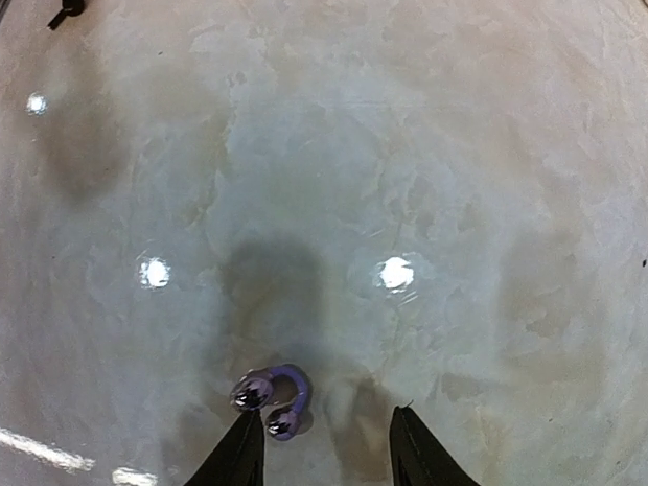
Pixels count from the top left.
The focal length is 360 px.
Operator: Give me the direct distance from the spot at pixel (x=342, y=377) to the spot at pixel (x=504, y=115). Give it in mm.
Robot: Straight line: 131 mm.
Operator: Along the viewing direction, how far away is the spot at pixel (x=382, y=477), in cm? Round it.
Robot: Close to 12 cm.
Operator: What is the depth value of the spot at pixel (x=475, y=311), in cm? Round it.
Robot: Maybe 13 cm.
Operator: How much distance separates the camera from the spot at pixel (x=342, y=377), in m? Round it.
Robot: Depth: 0.13 m.
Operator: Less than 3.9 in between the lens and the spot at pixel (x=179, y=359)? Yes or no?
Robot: No.
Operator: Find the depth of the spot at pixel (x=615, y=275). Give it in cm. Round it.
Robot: Roughly 13 cm from the viewpoint.
